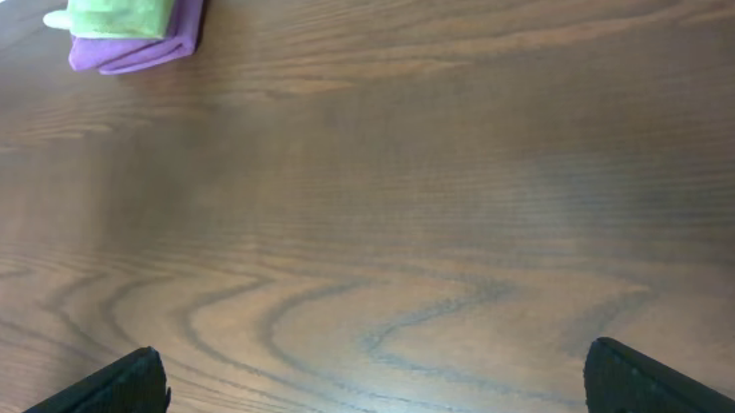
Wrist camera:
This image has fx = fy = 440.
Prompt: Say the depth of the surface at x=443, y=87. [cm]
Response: 35.1 centimeters

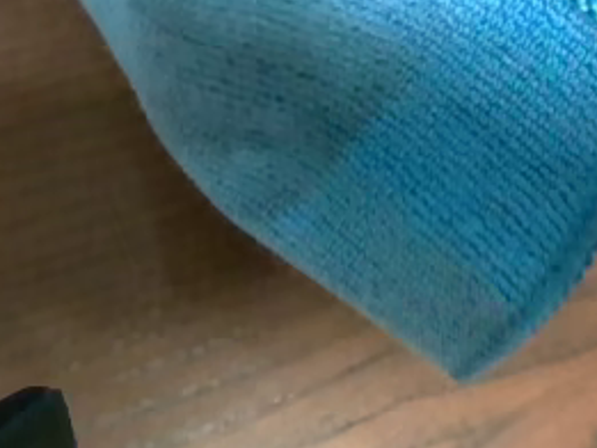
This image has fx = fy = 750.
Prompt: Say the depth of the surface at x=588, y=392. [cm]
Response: 17.9 centimeters

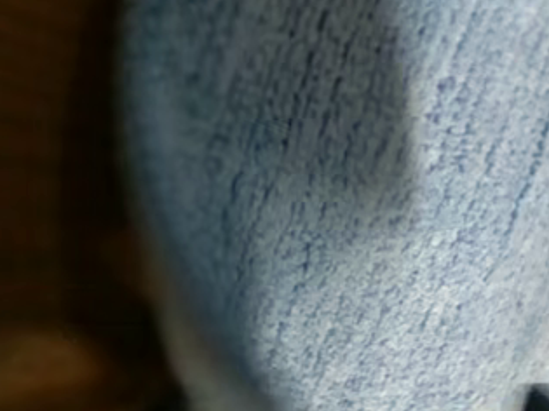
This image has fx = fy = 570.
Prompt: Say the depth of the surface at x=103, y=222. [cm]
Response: 8.6 centimeters

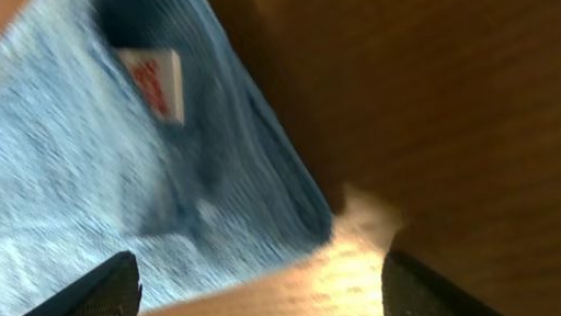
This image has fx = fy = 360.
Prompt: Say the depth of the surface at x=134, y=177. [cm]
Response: 12.0 centimeters

